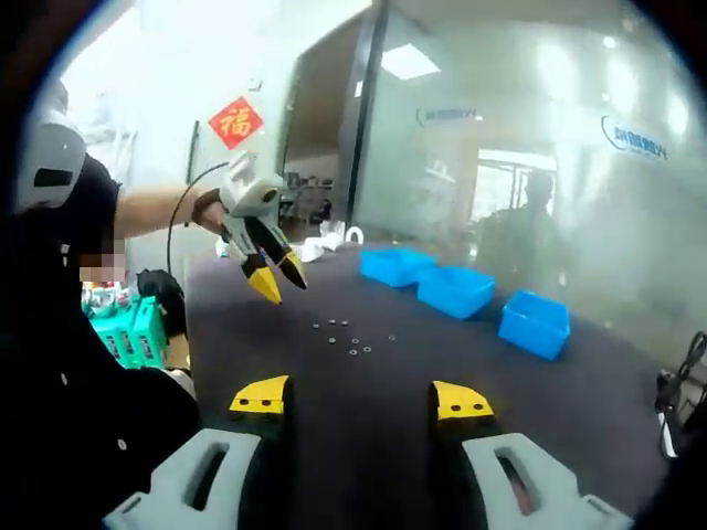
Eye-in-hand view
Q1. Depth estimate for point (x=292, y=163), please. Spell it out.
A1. One hundred fifty-eight centimetres

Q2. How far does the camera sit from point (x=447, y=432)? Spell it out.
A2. Six centimetres

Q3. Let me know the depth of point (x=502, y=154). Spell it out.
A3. Fifty-three centimetres

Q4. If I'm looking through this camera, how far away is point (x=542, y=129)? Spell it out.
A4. Forty-two centimetres

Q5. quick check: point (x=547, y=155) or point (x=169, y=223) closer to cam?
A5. Point (x=169, y=223)

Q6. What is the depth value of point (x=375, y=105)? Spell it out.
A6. Eighty-five centimetres

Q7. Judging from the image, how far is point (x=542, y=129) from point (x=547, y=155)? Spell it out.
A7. Eight centimetres

